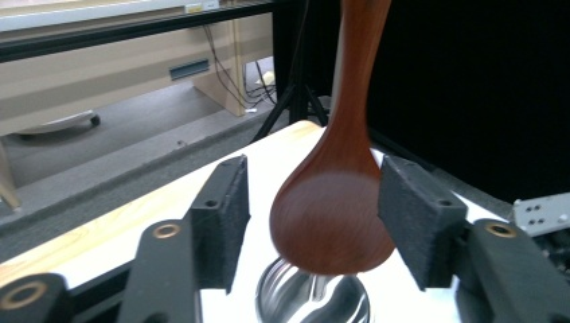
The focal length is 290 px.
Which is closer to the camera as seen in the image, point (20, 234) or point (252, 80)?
point (20, 234)

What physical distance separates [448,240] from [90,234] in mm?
526

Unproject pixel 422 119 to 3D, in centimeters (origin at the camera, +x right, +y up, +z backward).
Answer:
(65.7, 20.4, -139.0)

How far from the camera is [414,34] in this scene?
4.023 ft

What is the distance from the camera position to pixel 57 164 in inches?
60.59

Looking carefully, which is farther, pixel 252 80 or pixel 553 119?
pixel 252 80

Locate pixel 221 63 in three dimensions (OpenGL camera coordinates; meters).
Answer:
(-0.365, 0.557, -1.660)

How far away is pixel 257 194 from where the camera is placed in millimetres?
507

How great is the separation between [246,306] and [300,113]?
1131 millimetres

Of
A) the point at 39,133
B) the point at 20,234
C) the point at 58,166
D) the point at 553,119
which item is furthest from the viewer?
the point at 39,133

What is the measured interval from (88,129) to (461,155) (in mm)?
2095

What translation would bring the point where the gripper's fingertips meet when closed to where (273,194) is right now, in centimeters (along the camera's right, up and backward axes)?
(-3.0, -4.9, -39.3)

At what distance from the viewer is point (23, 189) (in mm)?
1402

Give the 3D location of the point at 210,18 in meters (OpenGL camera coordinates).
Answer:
(-0.286, 0.549, -1.112)

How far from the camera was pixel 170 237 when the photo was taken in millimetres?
63

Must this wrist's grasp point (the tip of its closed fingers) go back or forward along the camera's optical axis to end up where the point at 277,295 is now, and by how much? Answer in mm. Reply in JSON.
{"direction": "forward", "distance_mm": 251}

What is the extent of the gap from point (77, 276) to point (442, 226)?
1.516ft

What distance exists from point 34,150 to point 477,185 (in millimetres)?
2329

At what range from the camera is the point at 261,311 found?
1.146 feet

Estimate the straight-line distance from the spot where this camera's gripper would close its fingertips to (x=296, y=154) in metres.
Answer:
0.48

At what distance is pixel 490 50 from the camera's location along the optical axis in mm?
1044

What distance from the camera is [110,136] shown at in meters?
1.75

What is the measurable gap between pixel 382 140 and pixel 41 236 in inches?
65.96

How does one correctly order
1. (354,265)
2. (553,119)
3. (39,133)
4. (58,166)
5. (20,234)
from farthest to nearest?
(39,133)
(58,166)
(20,234)
(553,119)
(354,265)

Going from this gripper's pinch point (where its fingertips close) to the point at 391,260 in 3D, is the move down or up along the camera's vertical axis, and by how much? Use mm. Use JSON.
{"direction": "down", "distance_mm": 131}

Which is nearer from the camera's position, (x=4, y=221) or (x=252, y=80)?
(x=4, y=221)

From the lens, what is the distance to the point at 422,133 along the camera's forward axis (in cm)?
142.7
